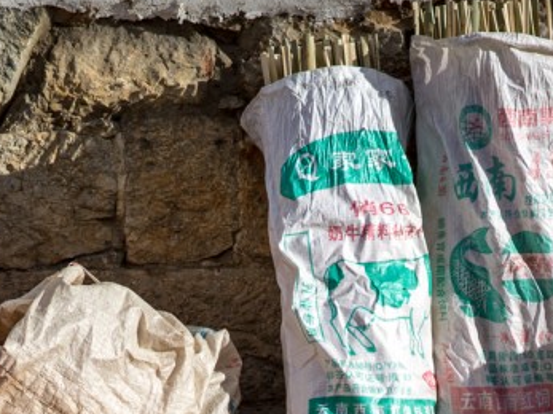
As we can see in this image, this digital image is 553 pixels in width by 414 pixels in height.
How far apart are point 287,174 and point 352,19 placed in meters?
0.59

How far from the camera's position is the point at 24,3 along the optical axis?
4637 mm

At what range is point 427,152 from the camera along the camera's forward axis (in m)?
4.51

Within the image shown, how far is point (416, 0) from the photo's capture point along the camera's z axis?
4661 millimetres

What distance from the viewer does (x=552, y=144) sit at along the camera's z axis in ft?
14.5

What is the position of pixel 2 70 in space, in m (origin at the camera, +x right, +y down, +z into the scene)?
(-0.84, -0.42, 4.66)

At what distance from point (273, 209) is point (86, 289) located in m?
0.58

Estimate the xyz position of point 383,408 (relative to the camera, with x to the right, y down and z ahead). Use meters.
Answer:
(0.29, 0.55, 4.19)

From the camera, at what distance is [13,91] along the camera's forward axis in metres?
4.69

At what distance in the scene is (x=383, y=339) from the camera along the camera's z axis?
4.24 metres

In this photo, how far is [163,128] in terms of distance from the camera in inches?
186

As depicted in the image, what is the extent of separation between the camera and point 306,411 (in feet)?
13.8

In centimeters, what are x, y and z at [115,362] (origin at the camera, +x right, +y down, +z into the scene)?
(-44, 43, 419)

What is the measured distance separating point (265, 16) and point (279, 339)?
1.01 meters

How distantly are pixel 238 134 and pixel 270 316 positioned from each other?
58 cm

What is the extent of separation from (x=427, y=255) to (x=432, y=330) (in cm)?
21

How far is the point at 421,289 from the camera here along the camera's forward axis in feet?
14.2

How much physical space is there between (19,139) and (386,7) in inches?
46.9
